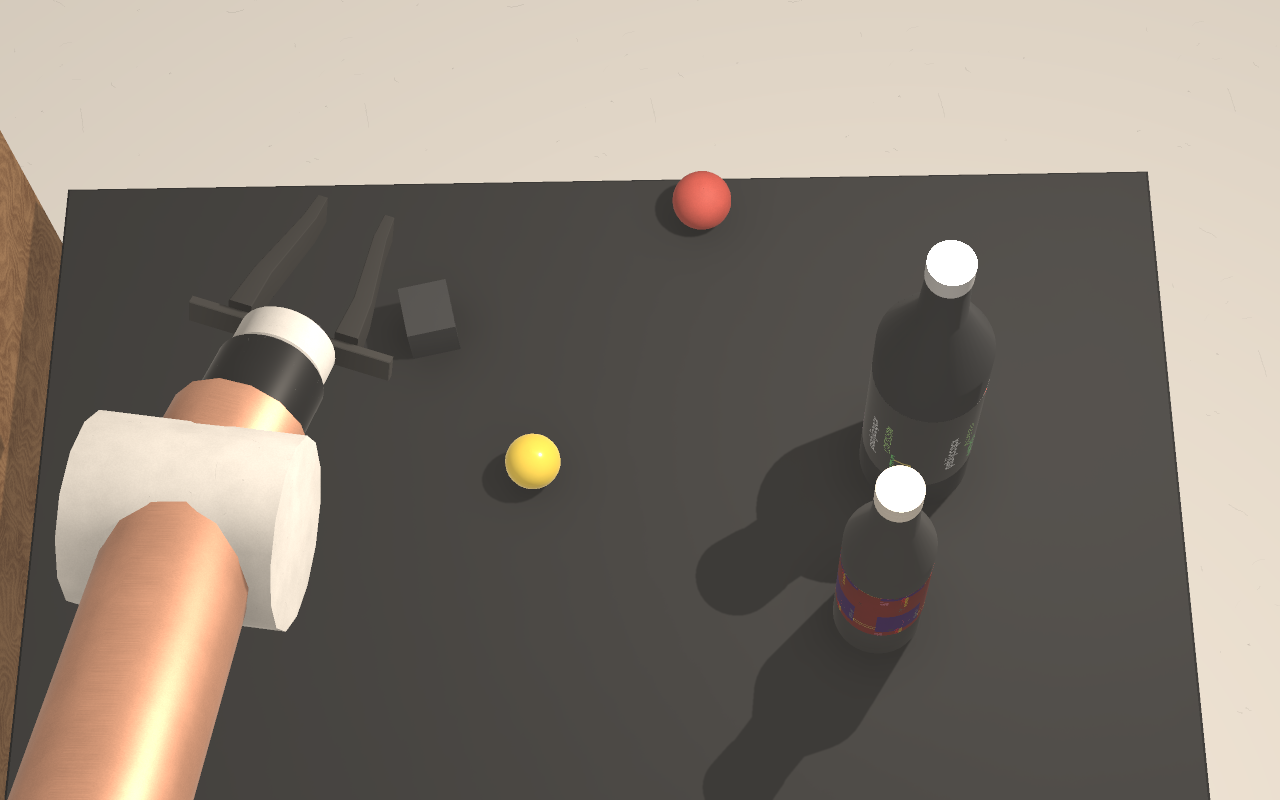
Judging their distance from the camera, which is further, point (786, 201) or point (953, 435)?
point (786, 201)

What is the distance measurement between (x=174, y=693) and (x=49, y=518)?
1.836 ft

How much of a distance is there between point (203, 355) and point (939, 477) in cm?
53.6

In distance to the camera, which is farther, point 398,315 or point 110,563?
point 398,315

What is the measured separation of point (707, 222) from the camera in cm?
172.6

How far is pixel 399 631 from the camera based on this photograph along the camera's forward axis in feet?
5.369

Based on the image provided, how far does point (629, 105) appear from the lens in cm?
285.0

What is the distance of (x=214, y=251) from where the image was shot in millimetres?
1757

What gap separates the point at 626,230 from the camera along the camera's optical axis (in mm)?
1754

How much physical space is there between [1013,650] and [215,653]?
62.9 cm

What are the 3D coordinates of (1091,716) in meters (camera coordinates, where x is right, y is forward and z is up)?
(0.303, 1.598, -0.212)

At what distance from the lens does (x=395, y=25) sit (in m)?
2.904

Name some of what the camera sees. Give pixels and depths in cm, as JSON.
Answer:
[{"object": "ball", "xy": [701, 200], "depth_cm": 171.7}]

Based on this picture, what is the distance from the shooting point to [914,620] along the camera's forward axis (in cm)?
158.3

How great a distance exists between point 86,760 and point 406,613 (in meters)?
0.550

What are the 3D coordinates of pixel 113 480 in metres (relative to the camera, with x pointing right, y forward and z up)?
(-0.279, 1.263, -0.043)

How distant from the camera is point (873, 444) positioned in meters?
1.608

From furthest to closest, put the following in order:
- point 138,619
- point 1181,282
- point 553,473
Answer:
point 1181,282 > point 553,473 > point 138,619
